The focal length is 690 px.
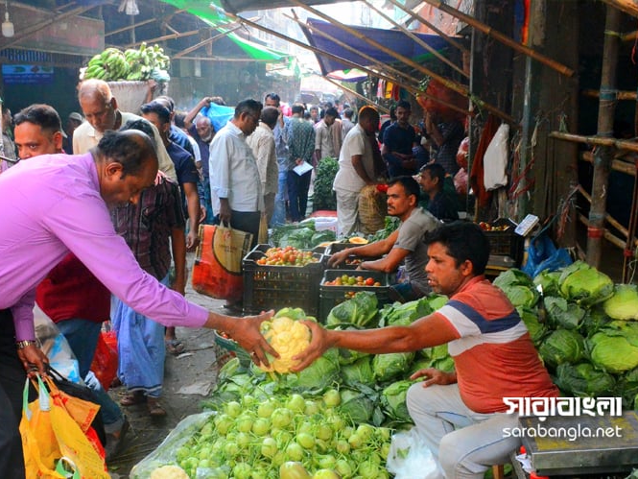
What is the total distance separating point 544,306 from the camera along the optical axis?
4161 millimetres

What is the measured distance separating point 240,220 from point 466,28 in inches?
153

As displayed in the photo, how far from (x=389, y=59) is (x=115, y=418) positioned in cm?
681

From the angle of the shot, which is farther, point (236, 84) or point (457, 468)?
point (236, 84)

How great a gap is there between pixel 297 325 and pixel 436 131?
779 cm

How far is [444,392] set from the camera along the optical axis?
130 inches

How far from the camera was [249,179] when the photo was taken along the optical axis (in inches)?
270

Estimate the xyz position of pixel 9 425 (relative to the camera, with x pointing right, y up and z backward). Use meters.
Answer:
(-1.31, -0.79, -2.87)

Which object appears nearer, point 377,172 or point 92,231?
point 92,231

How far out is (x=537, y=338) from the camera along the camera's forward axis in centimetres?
387

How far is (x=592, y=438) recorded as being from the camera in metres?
2.56

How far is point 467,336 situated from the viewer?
118 inches

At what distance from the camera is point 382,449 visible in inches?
130

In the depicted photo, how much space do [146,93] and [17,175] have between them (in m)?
5.21

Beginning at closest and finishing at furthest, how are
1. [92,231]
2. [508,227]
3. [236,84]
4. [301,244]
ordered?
[92,231] < [508,227] < [301,244] < [236,84]

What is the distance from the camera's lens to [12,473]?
9.49 ft

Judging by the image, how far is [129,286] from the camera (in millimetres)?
2756

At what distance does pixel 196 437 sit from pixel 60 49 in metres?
10.3

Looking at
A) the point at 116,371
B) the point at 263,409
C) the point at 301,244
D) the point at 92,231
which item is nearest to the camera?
the point at 92,231

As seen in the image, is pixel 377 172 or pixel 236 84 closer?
pixel 377 172

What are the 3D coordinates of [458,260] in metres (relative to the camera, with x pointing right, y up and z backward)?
(0.61, -0.09, -3.03)

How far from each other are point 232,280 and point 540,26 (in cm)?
346

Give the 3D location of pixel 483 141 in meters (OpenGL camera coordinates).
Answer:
(1.65, 0.99, -6.95)
